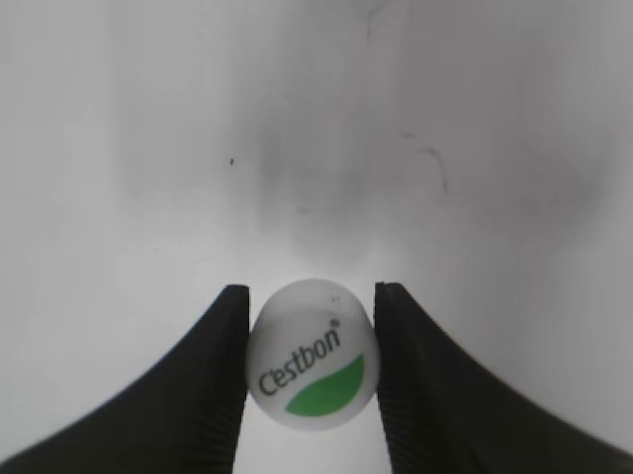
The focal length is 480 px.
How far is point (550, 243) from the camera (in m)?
0.140
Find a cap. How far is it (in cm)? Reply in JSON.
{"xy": [312, 368], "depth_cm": 10.4}
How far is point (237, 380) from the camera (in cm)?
10.0
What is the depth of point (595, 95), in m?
0.126
